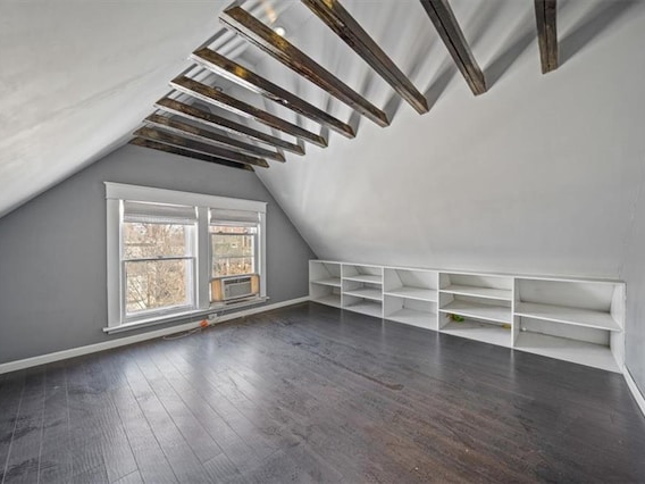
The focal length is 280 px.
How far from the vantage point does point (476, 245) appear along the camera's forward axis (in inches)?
140

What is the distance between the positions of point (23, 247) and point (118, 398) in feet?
6.21

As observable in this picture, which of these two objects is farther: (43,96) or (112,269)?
(112,269)

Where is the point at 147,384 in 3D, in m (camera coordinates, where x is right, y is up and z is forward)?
(-1.59, -1.29, 2.54)

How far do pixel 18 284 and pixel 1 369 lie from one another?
83 cm

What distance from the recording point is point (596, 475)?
1.57 metres

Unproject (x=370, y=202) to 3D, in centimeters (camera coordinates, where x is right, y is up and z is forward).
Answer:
(64, 52, 377)

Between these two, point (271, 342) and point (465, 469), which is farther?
point (271, 342)

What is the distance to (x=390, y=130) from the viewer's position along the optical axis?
2779 mm

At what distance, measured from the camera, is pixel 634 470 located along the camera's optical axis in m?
1.61

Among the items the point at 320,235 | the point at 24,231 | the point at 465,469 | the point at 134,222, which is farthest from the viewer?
the point at 320,235

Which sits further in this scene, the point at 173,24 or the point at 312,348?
the point at 312,348

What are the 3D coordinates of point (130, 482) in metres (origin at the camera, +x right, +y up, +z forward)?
(-1.06, -1.32, 1.54)

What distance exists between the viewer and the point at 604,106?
76.5 inches

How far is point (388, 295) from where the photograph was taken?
460cm

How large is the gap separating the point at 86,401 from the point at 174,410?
79 centimetres

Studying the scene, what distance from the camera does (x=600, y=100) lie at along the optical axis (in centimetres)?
193

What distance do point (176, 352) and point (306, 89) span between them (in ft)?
10.6

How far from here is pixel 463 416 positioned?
2094mm

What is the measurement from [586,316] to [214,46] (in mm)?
4801

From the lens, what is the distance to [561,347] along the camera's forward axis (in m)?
3.27

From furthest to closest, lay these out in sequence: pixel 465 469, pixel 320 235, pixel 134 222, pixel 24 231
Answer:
1. pixel 320 235
2. pixel 134 222
3. pixel 24 231
4. pixel 465 469

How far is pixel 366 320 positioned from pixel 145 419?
311cm
